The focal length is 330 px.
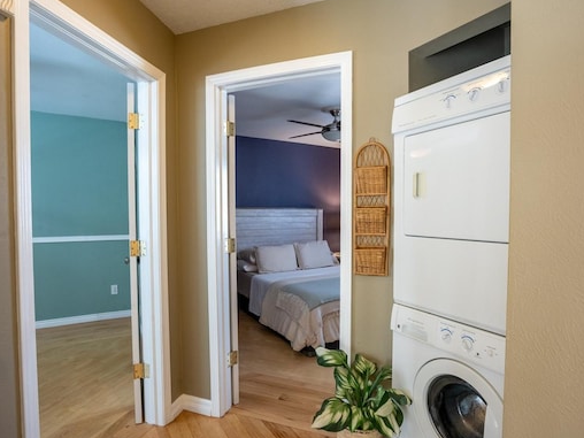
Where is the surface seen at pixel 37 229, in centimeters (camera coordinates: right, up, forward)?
(-289, -12, 380)

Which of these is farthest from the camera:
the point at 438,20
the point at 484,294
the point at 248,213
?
the point at 248,213

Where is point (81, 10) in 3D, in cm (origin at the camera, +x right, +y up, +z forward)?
(-91, 90, 147)

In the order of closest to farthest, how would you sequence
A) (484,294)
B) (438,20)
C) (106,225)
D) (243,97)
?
(484,294) → (438,20) → (243,97) → (106,225)

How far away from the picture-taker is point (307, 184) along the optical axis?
588 centimetres

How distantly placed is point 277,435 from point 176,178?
171 cm

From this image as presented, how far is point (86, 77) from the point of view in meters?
2.92

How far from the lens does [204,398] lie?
84.1 inches

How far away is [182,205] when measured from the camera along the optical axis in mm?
2162

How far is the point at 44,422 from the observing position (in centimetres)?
205

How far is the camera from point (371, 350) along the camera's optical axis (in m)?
1.73

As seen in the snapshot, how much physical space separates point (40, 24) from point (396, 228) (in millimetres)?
1707

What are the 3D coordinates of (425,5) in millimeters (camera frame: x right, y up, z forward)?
(645, 1026, 1571)

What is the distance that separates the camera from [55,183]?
12.9ft

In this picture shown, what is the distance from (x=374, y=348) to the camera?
5.67ft

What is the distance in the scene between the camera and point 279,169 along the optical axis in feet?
18.2

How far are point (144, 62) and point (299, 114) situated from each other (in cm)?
254

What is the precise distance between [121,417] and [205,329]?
78 centimetres

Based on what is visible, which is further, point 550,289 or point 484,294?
point 484,294

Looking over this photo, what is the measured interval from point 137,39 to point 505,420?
2.21 metres

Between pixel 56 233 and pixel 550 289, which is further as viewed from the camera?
pixel 56 233

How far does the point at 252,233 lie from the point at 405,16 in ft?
12.4

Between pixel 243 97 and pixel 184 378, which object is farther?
pixel 243 97
